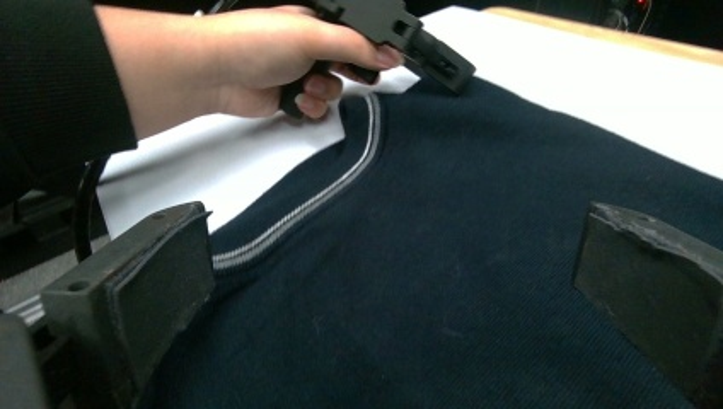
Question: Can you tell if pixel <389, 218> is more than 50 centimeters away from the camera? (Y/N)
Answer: N

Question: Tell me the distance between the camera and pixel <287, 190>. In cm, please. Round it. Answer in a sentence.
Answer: The depth is 24 centimeters.

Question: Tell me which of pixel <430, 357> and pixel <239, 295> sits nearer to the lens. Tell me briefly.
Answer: Pixel <430, 357>.

